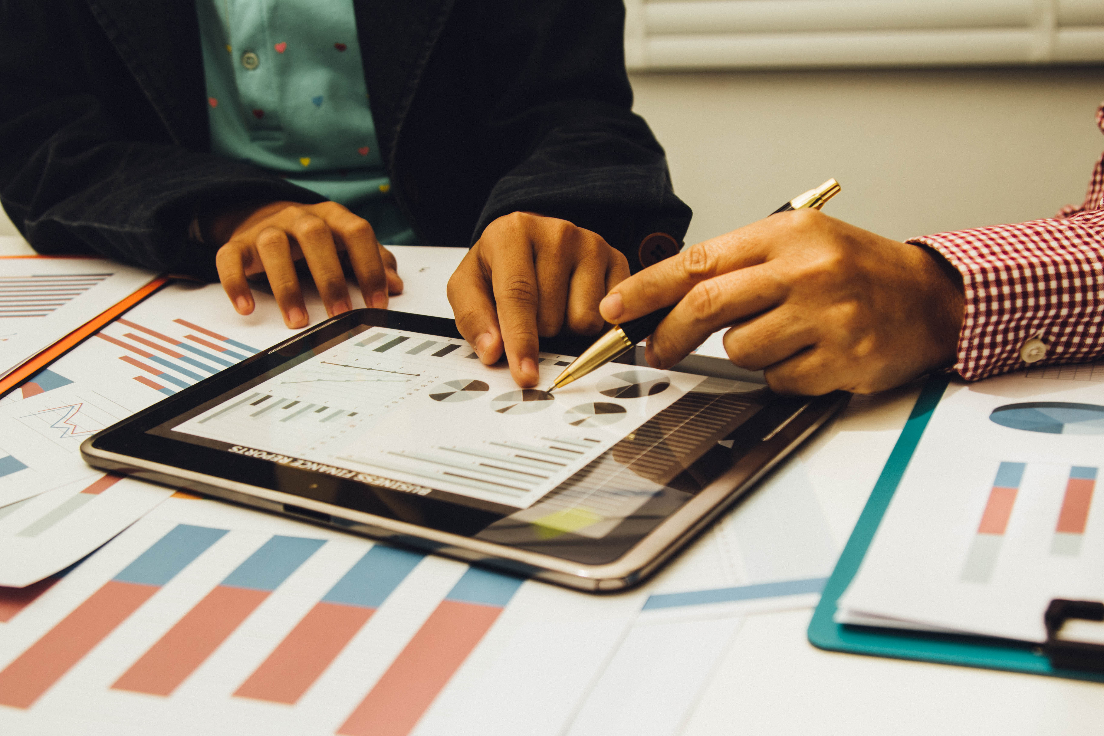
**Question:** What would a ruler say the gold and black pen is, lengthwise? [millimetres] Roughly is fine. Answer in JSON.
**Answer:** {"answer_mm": 145}

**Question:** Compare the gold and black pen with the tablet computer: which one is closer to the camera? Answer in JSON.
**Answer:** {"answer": "tablet computer"}

